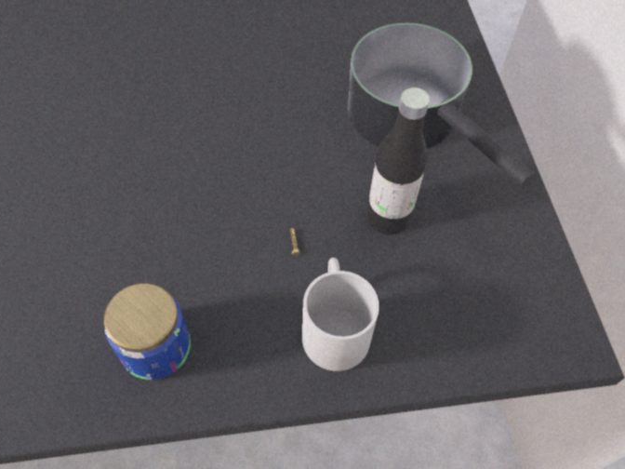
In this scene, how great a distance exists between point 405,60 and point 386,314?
42.6cm

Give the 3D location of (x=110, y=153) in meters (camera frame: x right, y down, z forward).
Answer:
(-0.300, -0.120, 0.943)

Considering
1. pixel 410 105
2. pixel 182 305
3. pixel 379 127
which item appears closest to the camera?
pixel 410 105

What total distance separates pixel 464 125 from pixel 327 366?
35.9 cm

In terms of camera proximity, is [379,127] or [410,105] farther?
[379,127]

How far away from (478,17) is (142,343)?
2.232 m

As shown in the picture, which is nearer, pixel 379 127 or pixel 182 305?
pixel 182 305

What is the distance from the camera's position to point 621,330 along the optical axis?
112.7 cm

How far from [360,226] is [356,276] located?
16.3 centimetres

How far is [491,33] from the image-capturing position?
8.128 feet

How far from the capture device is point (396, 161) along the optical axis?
75.5 centimetres

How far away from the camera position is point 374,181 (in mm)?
816

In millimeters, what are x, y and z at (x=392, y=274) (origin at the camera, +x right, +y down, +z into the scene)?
(105, 52, 848)

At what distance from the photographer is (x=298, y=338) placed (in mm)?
797

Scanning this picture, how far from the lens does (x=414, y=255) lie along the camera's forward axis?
0.863m

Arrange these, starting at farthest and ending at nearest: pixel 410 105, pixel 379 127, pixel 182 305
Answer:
pixel 379 127, pixel 182 305, pixel 410 105

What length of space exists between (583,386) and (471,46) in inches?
22.57

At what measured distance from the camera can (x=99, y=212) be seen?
2.911 ft

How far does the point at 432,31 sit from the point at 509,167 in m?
0.279

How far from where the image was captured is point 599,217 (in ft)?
3.792

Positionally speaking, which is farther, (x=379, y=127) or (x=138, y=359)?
(x=379, y=127)

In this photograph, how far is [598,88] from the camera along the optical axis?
3.651ft

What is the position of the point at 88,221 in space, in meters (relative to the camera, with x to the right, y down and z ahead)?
(-0.309, -0.017, 0.879)
